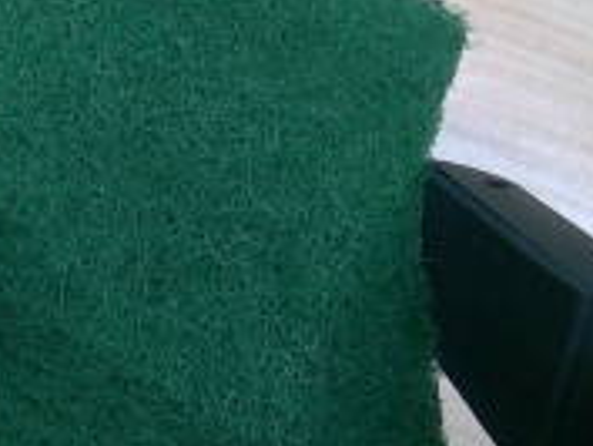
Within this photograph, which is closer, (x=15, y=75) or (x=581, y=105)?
(x=15, y=75)

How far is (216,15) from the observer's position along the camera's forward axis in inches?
3.57

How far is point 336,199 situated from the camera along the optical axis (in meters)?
0.09

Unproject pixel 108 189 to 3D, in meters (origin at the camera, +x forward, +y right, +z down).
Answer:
(0.084, -0.022, -0.004)

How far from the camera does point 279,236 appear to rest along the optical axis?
8.7 centimetres

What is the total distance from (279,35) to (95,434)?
0.05 m

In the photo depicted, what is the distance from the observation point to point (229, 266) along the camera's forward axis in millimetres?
85

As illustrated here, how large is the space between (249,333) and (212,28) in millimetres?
38

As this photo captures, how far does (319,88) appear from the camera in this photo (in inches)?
3.63

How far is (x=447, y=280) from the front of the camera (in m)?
0.09

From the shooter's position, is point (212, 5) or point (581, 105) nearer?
point (212, 5)

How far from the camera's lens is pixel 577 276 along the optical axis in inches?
3.03

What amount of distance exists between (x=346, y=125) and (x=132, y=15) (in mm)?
30

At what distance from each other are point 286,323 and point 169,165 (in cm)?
2.3

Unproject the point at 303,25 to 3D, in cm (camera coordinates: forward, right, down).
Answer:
(9.3, 0.1, -2.5)

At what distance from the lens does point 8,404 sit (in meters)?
0.08

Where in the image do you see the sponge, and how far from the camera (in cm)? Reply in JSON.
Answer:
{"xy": [199, 286], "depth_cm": 8.4}
